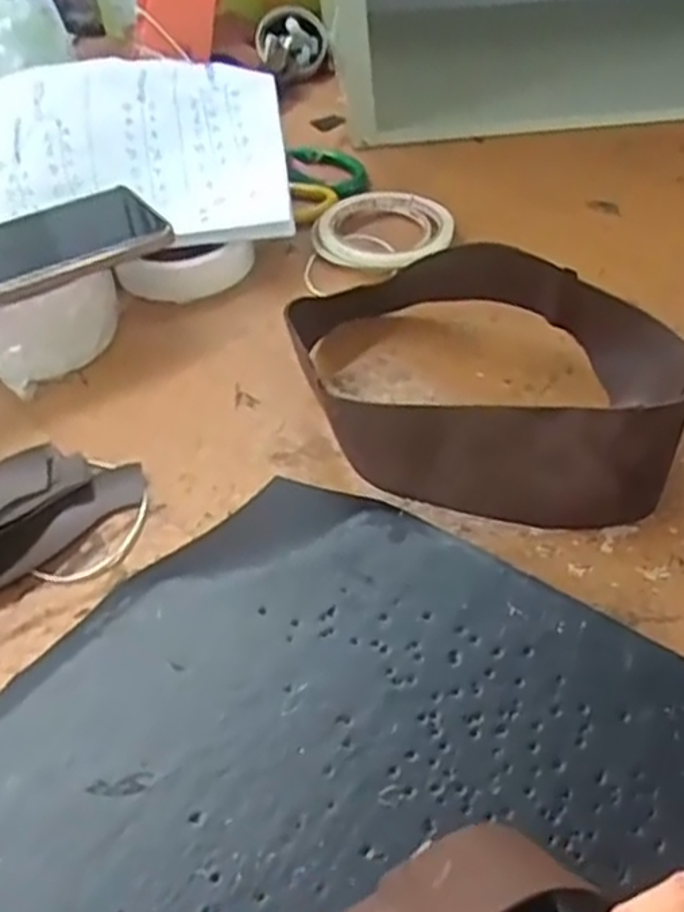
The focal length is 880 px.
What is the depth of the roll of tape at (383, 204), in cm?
62.7
